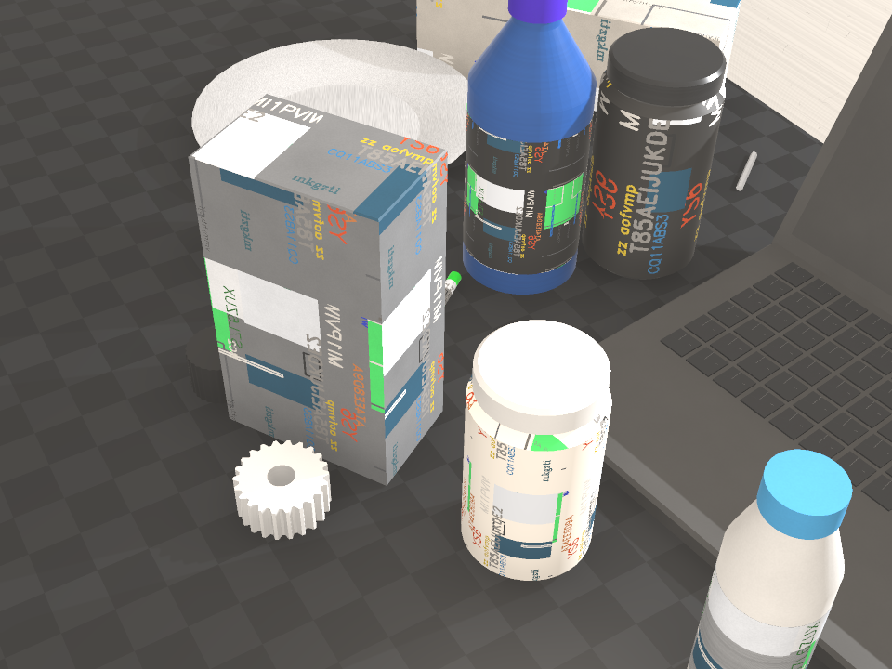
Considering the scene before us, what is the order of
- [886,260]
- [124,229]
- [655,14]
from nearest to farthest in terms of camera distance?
1. [886,260]
2. [124,229]
3. [655,14]

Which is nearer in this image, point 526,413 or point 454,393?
point 526,413

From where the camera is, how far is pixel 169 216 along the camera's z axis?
740mm

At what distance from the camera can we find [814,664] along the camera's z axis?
0.511 m

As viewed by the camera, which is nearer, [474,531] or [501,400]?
[501,400]

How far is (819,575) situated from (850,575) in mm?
127

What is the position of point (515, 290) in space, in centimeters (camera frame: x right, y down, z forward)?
(4.0, -2.6, 68.8)

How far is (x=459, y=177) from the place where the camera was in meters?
0.776

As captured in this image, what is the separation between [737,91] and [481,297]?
30.1cm

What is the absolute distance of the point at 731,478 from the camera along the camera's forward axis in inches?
22.54

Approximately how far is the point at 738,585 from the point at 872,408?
0.712 ft

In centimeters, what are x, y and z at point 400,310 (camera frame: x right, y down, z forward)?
(-2.0, -1.0, 52.1)

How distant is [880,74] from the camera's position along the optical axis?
65.8cm

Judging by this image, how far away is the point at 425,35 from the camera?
852 millimetres

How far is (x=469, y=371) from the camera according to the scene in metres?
0.642

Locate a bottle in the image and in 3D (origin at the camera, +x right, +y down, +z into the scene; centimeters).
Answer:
[777,569], at (11.7, 8.3, 41.7)

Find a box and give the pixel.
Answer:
(326, 281)

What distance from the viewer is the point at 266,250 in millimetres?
516

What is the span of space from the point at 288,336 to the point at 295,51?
0.380 meters
